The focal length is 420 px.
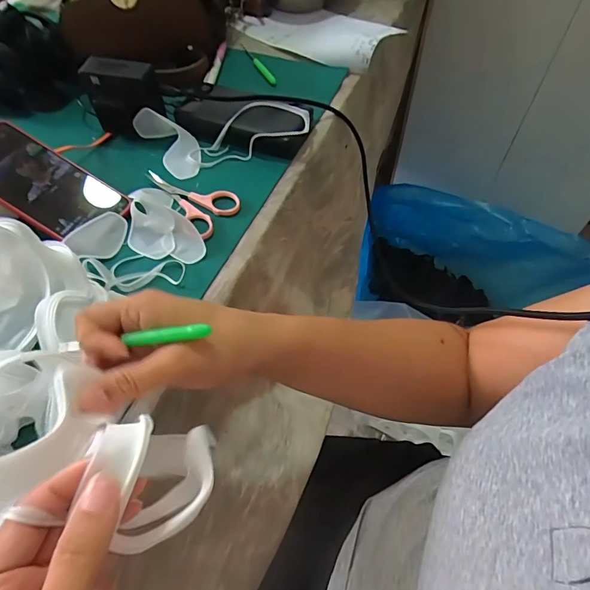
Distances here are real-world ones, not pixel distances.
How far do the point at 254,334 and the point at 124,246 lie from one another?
0.223 meters

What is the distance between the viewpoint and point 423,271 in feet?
4.092

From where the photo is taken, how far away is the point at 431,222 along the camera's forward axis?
110.3 cm

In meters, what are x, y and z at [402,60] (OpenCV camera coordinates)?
(0.203, -0.443, 0.784)

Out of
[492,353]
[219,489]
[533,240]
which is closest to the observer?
[492,353]

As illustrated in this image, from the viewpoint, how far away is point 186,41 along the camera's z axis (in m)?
0.560

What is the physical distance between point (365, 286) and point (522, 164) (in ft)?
1.825

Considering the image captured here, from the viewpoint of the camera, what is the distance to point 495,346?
0.336 meters

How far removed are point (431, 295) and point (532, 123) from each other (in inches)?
20.12

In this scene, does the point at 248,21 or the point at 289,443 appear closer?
the point at 289,443

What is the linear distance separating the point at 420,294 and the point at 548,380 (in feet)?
3.405

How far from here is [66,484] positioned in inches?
7.70

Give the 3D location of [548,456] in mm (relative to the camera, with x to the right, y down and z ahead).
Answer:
(127, 81, 209)

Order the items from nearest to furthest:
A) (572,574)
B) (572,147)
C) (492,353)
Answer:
(572,574), (492,353), (572,147)

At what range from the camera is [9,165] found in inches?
16.56

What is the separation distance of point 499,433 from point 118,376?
22.8 cm

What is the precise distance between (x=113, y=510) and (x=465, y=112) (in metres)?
1.084

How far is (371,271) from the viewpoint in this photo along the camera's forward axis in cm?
128.9

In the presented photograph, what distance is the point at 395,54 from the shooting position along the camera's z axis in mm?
744

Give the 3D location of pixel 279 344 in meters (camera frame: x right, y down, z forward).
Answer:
(-0.011, 0.033, 0.276)

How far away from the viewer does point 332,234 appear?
1.876ft

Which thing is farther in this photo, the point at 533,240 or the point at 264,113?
the point at 533,240

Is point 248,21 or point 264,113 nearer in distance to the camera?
point 264,113
